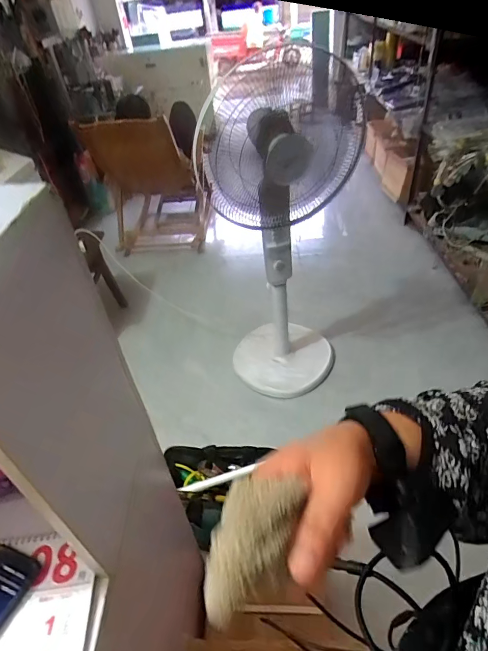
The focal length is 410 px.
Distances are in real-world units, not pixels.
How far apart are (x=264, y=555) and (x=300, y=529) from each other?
27mm

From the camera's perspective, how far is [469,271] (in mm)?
2017

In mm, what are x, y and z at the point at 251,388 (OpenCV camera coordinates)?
(32, 272, 1750)

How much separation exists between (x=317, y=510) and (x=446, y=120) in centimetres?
240.8

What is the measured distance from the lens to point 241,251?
2.94 m

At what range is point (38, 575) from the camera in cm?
50.4

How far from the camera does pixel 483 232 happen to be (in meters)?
2.19

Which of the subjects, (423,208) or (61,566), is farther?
(423,208)

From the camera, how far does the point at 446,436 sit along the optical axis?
29.3 cm

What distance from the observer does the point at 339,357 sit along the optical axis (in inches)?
74.46

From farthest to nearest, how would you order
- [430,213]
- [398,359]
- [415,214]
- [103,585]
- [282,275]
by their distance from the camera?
[415,214], [430,213], [398,359], [282,275], [103,585]

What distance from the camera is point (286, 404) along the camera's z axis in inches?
67.82

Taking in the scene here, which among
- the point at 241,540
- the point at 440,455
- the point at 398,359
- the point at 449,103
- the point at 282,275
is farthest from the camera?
the point at 449,103

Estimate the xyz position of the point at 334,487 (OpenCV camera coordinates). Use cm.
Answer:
(5.2, 9.3, 23.3)

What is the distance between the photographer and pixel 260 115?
43.60 inches

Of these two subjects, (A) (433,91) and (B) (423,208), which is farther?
(B) (423,208)

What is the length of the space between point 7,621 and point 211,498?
84.0 centimetres

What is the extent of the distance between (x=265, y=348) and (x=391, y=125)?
1.57m

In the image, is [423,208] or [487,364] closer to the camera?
[487,364]

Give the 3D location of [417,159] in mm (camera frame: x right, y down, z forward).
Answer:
(1011, -969, 2376)

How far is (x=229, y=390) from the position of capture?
1.71 meters

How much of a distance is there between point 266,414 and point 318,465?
1.47 metres

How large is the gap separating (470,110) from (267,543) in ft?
8.00
